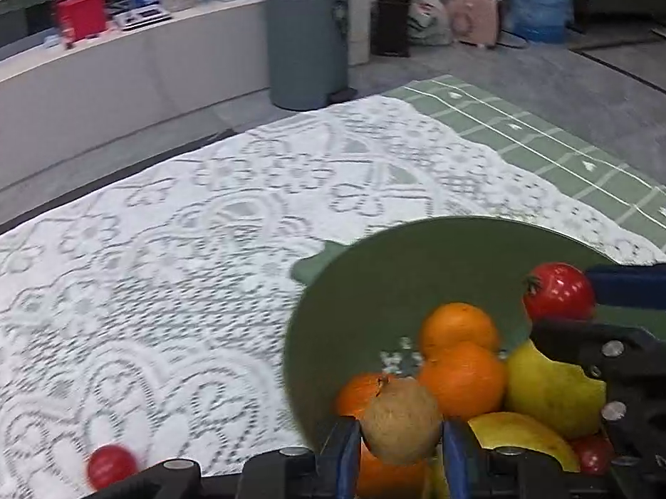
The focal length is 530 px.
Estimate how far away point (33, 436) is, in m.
0.260
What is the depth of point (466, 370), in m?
0.259
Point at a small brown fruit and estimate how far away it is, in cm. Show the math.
Pixel: (402, 417)
Opposite edges: (379, 458), (427, 390)
Apparent size = √((427 - 379)² + (458 - 390)²) = 83 px
True size ≈ 2.4 cm
Depth = focal length · true size / apparent size = 530 · 2.4 / 83 = 15.3 cm
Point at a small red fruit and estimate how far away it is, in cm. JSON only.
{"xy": [110, 465], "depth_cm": 23.1}
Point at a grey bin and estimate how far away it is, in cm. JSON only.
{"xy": [307, 3], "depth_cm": 123.0}
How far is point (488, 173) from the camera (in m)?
0.489
